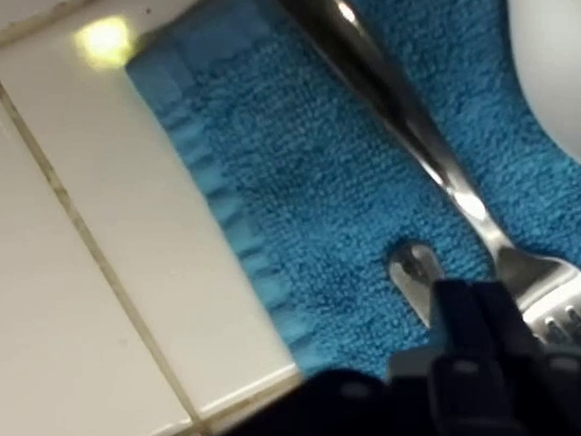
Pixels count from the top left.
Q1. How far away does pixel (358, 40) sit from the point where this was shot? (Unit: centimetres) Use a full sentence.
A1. From the look of it, pixel (358, 40) is 18.8 centimeters from the camera.

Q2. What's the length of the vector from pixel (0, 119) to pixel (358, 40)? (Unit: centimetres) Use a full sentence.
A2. Measured in 3D, the distance from pixel (0, 119) to pixel (358, 40) is 8.8 centimeters.

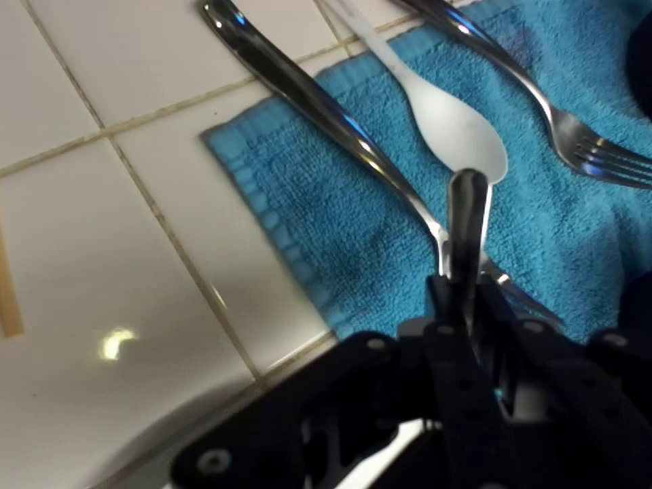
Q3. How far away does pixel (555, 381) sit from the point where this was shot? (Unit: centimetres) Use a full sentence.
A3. From the look of it, pixel (555, 381) is 9.6 centimeters from the camera.

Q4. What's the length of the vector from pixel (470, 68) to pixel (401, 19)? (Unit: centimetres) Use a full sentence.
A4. Measured in 3D, the distance from pixel (470, 68) to pixel (401, 19) is 4.2 centimeters.

